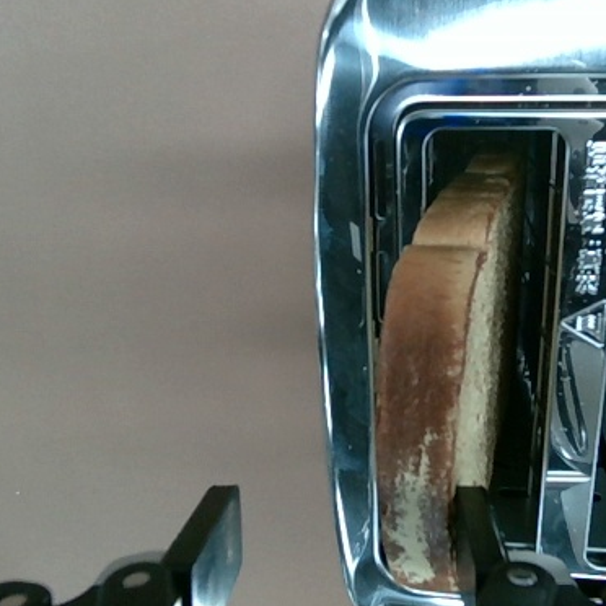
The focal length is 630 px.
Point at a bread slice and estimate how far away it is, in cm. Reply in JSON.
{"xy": [447, 386], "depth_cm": 13.4}
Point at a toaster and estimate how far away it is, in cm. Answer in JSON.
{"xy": [593, 287], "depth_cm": 17.2}
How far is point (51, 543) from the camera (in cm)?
47.6
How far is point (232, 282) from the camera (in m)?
0.385
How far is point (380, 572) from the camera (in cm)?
21.0
